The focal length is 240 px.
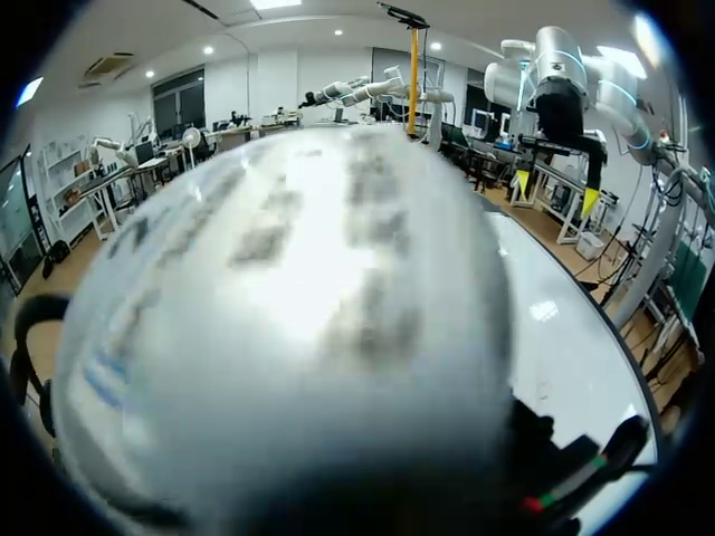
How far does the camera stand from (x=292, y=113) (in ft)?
10.175

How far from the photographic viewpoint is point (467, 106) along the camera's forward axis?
4.353m

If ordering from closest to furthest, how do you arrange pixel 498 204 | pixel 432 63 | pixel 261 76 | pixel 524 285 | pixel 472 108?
pixel 524 285
pixel 432 63
pixel 498 204
pixel 261 76
pixel 472 108

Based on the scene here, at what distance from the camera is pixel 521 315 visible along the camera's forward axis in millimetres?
259

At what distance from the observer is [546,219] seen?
8.683 ft

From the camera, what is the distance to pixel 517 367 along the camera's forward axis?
7.71 inches

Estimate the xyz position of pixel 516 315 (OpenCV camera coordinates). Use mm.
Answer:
(215, 75, 259)

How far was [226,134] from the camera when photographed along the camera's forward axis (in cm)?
304.0

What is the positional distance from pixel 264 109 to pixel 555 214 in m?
5.545

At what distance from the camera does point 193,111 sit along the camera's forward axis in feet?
11.292

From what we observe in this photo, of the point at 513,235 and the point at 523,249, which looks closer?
the point at 523,249

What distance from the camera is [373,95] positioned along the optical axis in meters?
1.337

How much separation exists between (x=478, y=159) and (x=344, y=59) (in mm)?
3426

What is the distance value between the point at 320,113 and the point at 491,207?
3.791 metres

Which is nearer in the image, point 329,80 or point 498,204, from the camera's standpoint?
point 498,204

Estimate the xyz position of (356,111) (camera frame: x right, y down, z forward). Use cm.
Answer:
(0.3, -254.7, 347.3)

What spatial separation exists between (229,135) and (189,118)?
197.7 centimetres

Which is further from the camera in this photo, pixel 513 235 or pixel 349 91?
pixel 349 91

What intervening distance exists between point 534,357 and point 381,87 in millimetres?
1648

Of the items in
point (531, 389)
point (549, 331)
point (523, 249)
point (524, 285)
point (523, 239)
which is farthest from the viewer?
point (523, 239)

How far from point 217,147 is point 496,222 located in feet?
14.831

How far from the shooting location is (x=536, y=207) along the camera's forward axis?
301.9 centimetres

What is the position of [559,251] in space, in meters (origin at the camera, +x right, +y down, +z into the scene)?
(2.245, -0.092, 1.911)
